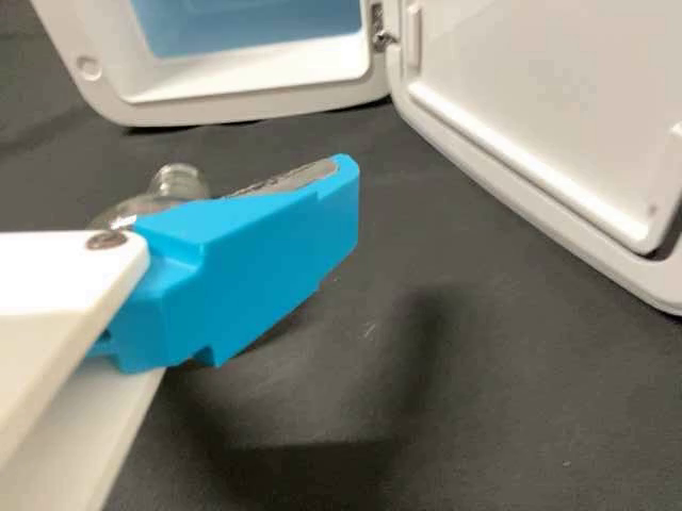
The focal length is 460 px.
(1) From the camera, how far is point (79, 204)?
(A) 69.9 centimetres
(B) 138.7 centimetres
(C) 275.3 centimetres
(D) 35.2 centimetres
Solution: (D) 35.2 centimetres
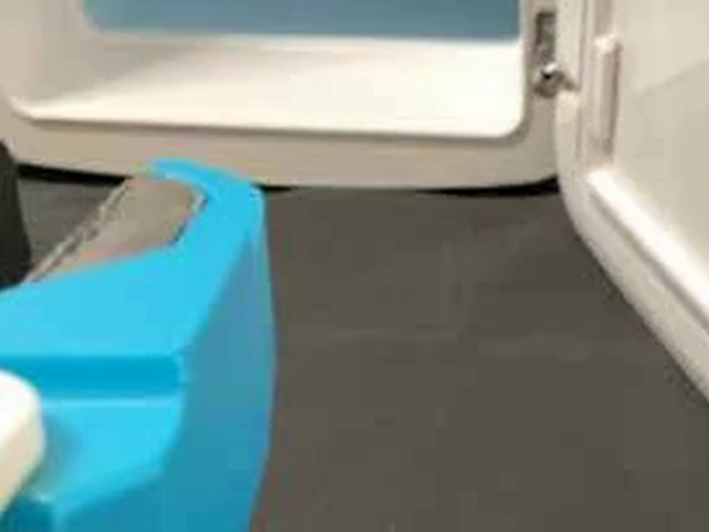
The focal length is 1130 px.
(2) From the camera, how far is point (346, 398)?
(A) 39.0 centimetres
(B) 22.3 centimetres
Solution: (A) 39.0 centimetres
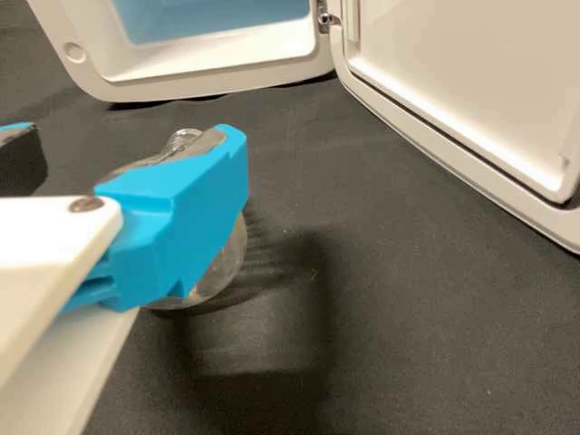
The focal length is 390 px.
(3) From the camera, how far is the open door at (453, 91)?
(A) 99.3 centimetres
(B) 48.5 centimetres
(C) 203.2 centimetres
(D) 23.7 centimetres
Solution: (D) 23.7 centimetres
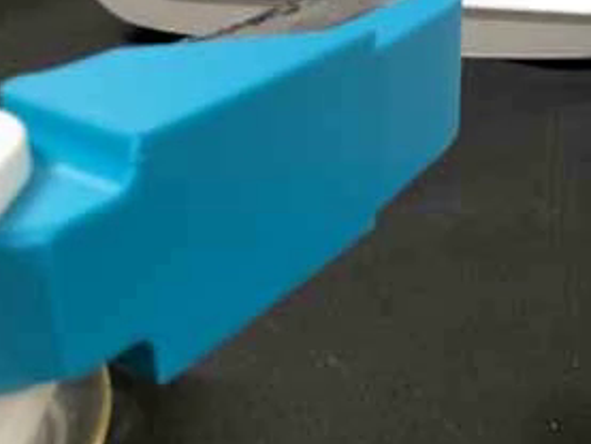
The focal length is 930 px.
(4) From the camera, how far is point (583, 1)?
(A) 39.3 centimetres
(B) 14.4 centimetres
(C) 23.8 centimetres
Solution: (A) 39.3 centimetres
